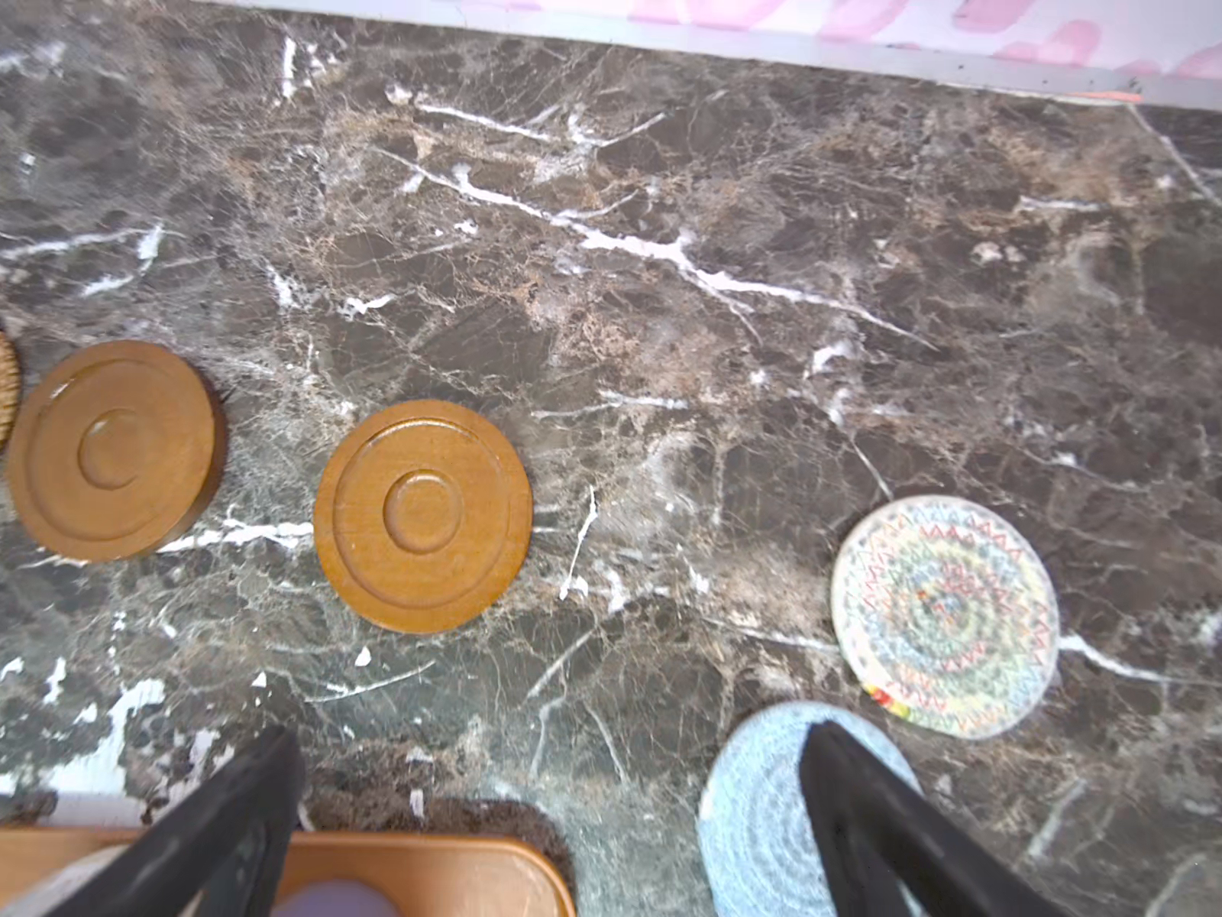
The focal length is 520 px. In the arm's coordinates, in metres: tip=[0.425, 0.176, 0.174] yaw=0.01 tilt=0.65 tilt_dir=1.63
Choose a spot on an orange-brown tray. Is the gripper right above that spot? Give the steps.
Orange-brown tray: at (443, 876)
Where the gripper would land: (555, 632)
Offset right in the image ≈ -0.052 m
Offset up in the image ≈ -0.100 m
Image right, in the arm's axes = (cos(yaw), sin(yaw)) = (cos(0.01), sin(0.01)) = (1.000, 0.010)
Image up, in the arm's axes = (-sin(yaw), cos(yaw)) = (-0.010, 1.000)
Move = offset right × image right + offset up × image up = -0.052 × (1.000, 0.010) + (-0.100) × (-0.010, 1.000) = (-0.051, -0.101) m
Goal = tip + move = (0.425, 0.176) + (-0.051, -0.101) = (0.374, 0.075) m
Length of the move = √((-0.051)² + (-0.101)²) = 0.113 m
Lined up (within 0.02 m)? 0.113 ≥ 0.02, so no
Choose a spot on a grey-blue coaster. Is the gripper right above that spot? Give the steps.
Grey-blue coaster: at (759, 848)
Where the gripper would land: (555, 632)
Offset right in the image ≈ 0.093 m
Offset up in the image ≈ -0.087 m
Image right, in the arm's axes = (cos(yaw), sin(yaw)) = (cos(0.01), sin(0.01)) = (1.000, 0.010)
Image up, in the arm's axes = (-sin(yaw), cos(yaw)) = (-0.010, 1.000)
Move = offset right × image right + offset up × image up = 0.093 × (1.000, 0.010) + (-0.087) × (-0.010, 1.000) = (0.094, -0.086) m
Goal = tip + move = (0.425, 0.176) + (0.094, -0.086) = (0.519, 0.090) m
Length of the move = √(0.094² + (-0.086)²) = 0.127 m
Lined up (within 0.02 m)? 0.127 ≥ 0.02, so no
